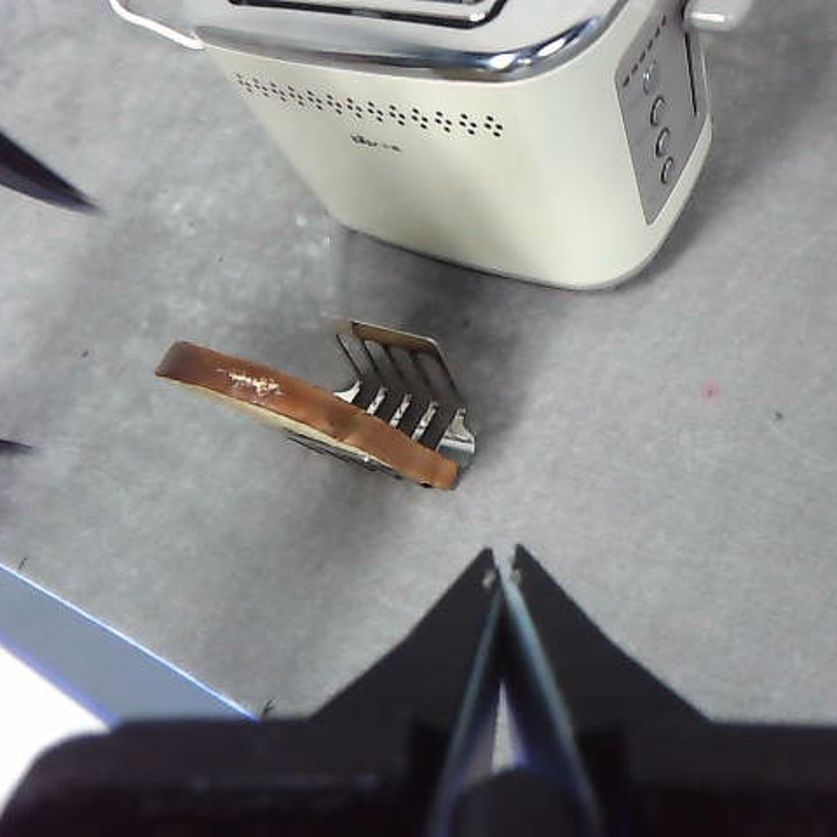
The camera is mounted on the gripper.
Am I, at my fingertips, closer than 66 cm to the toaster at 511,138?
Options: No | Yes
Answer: Yes
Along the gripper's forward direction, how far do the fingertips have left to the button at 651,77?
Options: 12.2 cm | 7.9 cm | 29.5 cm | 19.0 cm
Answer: 29.5 cm
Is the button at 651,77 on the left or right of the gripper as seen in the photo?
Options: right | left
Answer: right
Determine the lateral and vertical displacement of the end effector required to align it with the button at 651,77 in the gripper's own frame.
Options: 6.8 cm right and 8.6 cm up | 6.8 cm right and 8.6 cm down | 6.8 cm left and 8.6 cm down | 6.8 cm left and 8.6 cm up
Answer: 6.8 cm right and 8.6 cm up
